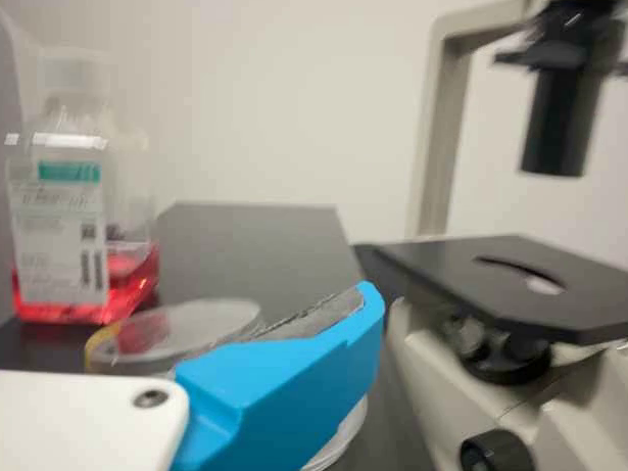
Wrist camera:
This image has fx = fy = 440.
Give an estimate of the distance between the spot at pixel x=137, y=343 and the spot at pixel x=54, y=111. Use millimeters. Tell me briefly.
It comes to 148 millimetres.

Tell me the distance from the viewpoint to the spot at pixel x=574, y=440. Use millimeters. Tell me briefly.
Approximately 271 millimetres.

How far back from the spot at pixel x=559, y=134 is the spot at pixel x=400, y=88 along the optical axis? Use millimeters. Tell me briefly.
That's about 574 millimetres.

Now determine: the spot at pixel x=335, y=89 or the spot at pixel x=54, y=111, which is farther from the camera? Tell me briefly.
The spot at pixel x=335, y=89, by depth.

